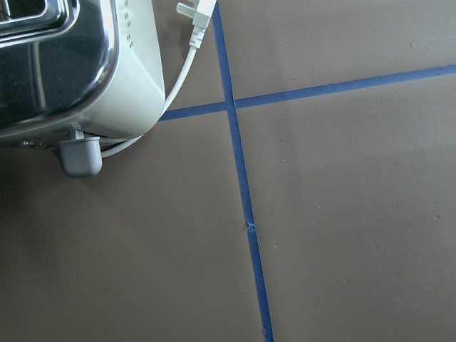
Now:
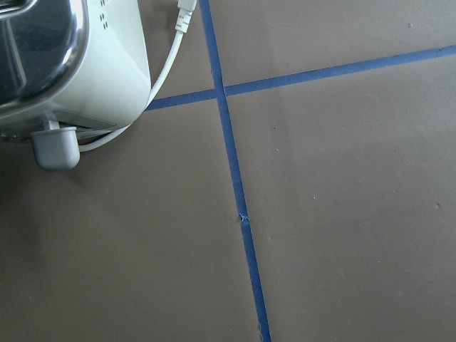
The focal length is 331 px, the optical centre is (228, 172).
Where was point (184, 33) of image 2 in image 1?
[197, 49]
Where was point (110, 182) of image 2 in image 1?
[122, 188]
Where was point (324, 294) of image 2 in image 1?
[327, 301]
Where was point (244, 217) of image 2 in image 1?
[250, 225]
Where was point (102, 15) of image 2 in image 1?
[128, 36]
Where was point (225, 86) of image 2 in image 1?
[235, 99]
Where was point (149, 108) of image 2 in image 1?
[162, 119]
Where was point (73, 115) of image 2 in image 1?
[97, 125]
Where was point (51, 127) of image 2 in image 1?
[77, 137]
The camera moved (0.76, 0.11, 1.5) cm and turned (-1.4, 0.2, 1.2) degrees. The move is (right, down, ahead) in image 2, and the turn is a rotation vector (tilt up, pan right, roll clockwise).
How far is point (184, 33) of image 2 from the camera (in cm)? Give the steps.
Match in image 1: (197, 49)
Lens distortion: small
Without the rotation = (197, 49) rotated by (1.4, -0.2, -1.2) degrees = (193, 40)
Parallax in x = 193 - 184 = 9 px, too small to triangulate
Depth by eye ~ 33.8 cm
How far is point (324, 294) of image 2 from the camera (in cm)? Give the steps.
Match in image 1: (327, 301)
Lens distortion: small
Without the rotation = (327, 301) rotated by (1.4, -0.2, -1.2) degrees = (327, 290)
Parallax in y = 290 - 294 = -4 px, too small to triangulate
Depth by eye ~ 35.3 cm
